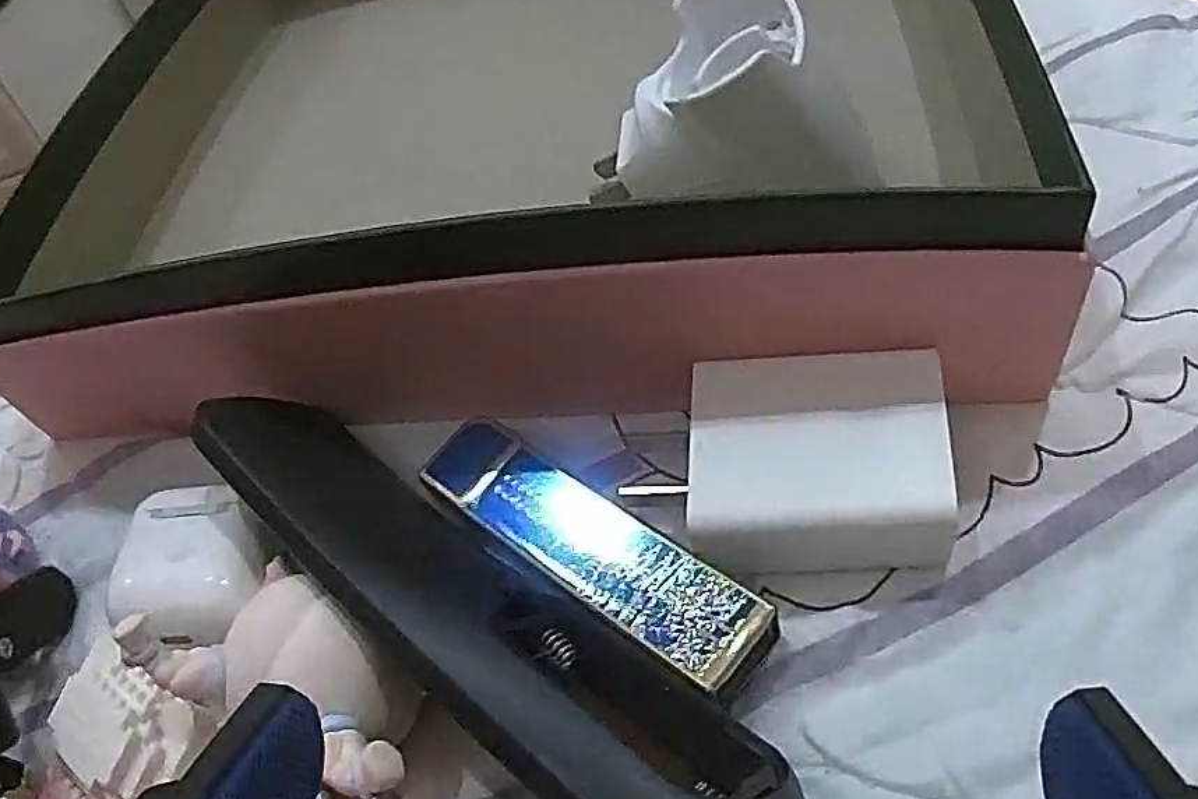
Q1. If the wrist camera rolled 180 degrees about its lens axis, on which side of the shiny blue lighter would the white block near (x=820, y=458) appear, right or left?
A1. Left

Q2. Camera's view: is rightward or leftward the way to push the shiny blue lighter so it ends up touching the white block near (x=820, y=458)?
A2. Rightward

